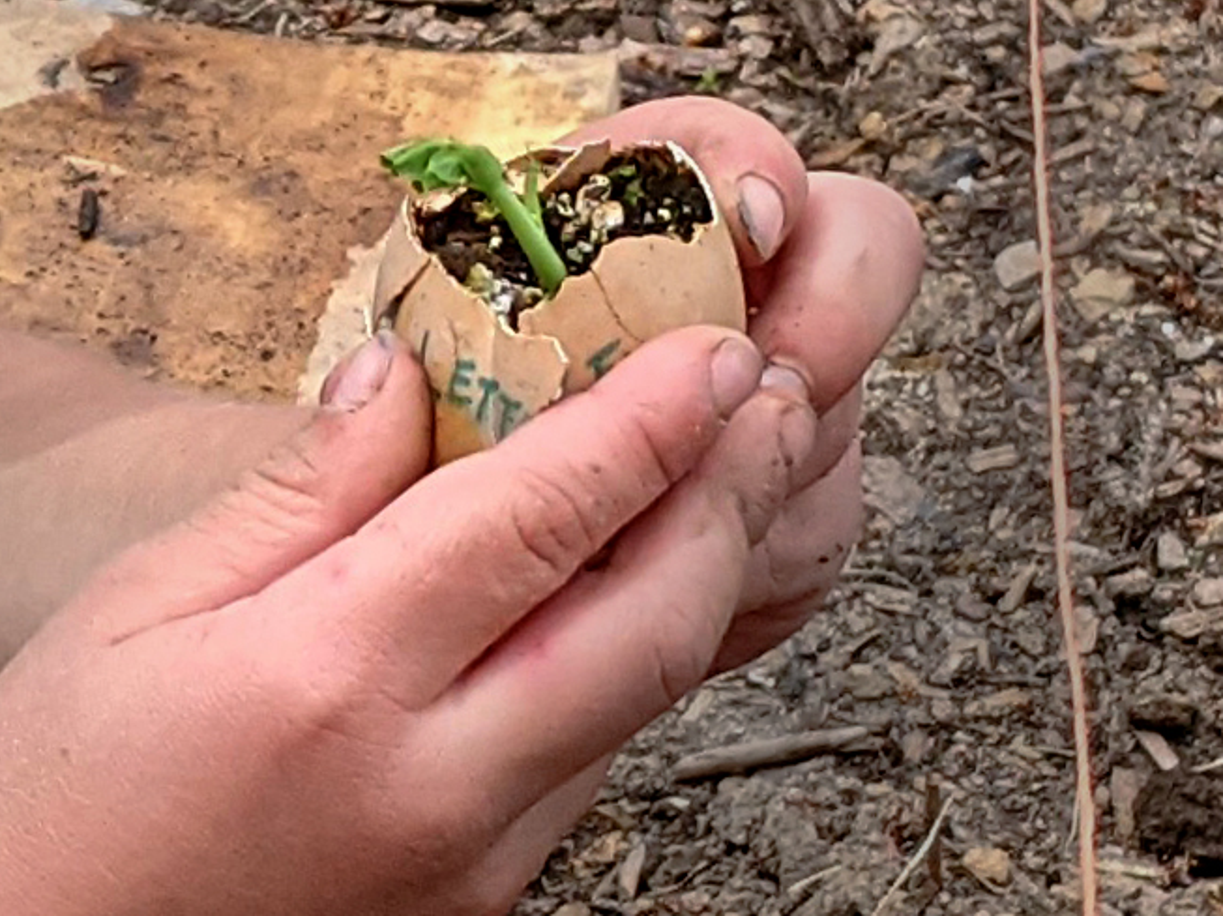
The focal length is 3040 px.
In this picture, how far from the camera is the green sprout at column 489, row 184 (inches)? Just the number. 15.1
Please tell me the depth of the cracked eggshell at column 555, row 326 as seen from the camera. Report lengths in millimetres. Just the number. 380
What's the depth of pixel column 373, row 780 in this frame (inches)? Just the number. 14.1
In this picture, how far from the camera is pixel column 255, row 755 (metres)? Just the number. 0.356
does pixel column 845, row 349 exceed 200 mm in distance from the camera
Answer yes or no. yes
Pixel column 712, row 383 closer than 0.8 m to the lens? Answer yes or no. yes
